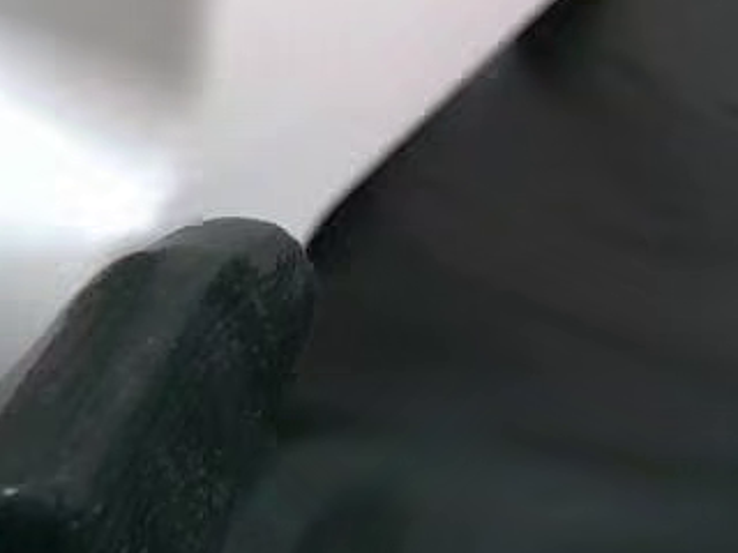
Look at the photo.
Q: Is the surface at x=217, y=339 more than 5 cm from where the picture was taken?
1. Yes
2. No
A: 1
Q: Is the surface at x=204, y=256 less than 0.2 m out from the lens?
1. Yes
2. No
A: 1
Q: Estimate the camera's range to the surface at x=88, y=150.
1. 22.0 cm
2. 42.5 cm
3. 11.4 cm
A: 3
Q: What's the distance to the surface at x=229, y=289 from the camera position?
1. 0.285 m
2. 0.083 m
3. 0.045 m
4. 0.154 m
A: 2
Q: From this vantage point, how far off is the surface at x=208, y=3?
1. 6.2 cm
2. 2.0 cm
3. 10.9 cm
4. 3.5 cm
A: 3
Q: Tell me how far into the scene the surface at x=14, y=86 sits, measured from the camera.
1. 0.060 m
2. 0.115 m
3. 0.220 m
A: 2
